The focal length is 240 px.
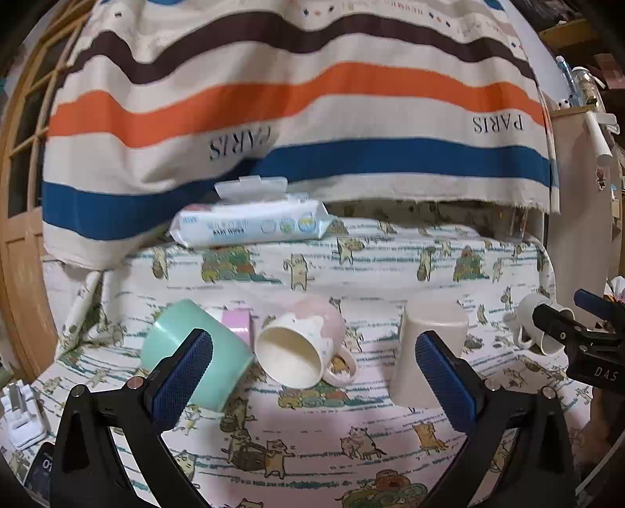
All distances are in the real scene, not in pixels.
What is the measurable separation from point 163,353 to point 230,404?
94mm

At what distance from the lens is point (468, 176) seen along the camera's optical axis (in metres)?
0.38

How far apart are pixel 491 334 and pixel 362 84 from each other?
18.78 inches

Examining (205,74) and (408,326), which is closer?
(408,326)

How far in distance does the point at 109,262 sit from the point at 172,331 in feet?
0.63

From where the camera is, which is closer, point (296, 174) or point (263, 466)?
point (263, 466)

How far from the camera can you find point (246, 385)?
242mm

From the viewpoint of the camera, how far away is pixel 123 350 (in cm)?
26.6

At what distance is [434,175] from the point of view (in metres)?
0.36

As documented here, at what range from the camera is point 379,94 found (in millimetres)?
331

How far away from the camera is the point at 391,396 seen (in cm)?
22.2

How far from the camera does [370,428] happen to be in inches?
7.09

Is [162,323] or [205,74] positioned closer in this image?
[162,323]

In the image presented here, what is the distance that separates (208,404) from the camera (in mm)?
168

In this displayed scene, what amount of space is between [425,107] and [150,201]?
0.45m

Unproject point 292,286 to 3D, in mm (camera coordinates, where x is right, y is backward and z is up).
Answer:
(-28, -333, -45)

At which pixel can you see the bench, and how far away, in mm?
(352, 451), 155 mm

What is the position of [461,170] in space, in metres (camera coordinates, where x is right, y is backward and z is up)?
(0.278, -0.373, 0.157)

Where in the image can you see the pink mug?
(301, 344)
